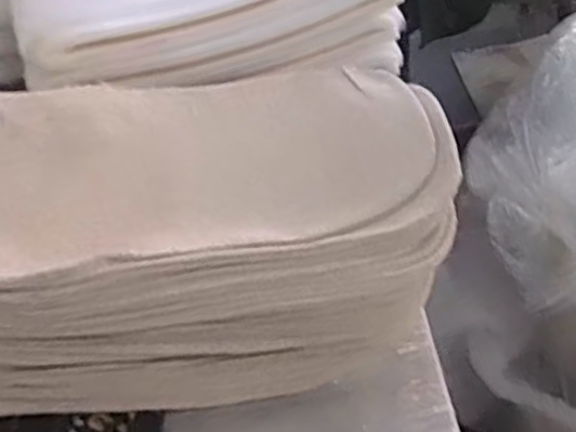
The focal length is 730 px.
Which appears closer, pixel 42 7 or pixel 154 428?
pixel 154 428

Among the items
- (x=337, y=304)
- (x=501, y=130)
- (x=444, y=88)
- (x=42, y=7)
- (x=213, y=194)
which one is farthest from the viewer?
(x=444, y=88)

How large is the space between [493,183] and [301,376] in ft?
2.198

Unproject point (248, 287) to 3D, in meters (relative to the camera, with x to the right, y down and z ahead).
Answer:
(-0.031, 0.061, 0.683)

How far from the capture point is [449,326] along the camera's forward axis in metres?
1.427

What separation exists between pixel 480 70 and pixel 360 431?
1.513m

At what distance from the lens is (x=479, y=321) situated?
4.561ft

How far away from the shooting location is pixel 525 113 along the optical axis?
4.208 feet

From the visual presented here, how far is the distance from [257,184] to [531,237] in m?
0.541

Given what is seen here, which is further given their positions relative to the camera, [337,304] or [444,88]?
[444,88]

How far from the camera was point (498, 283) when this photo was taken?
1.349 metres

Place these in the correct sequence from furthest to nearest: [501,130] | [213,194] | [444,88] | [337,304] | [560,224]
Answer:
[444,88]
[501,130]
[560,224]
[213,194]
[337,304]

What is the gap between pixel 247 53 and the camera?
0.961m

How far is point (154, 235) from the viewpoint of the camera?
72.6 centimetres

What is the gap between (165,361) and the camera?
0.730 metres

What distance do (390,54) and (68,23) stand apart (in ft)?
1.309

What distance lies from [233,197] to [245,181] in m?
0.023

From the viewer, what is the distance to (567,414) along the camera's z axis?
4.140ft

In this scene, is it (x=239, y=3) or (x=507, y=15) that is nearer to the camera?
(x=239, y=3)

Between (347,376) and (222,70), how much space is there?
42.0 cm

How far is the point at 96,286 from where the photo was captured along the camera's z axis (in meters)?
0.676

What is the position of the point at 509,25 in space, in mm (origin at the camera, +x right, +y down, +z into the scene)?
(703, -611, 2227)

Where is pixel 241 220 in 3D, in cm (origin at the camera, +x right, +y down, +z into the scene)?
(-4.0, 0.2, 73.7)
